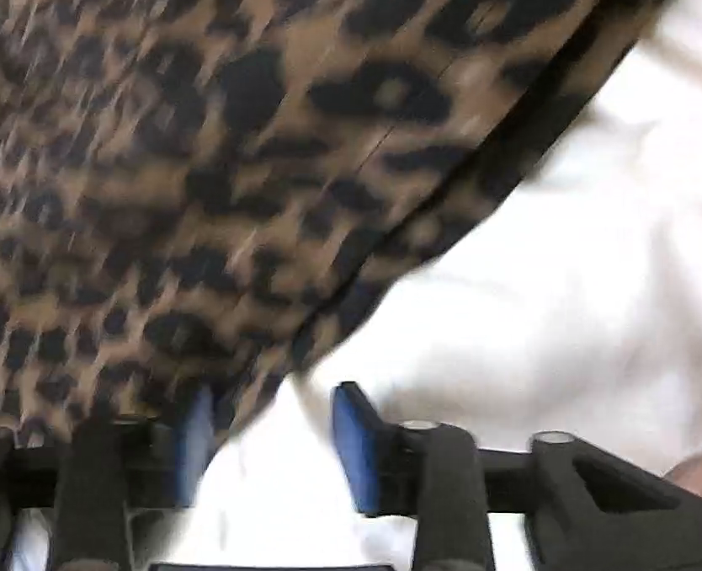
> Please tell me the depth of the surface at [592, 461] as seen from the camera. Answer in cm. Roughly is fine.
About 8 centimeters
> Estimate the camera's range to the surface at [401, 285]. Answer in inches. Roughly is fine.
About 7 inches
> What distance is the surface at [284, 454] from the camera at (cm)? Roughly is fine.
About 19 centimeters
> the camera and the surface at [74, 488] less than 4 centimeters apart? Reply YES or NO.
NO
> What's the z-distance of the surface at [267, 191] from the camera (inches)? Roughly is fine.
About 7 inches
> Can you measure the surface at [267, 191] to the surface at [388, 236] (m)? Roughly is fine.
About 0.04 meters
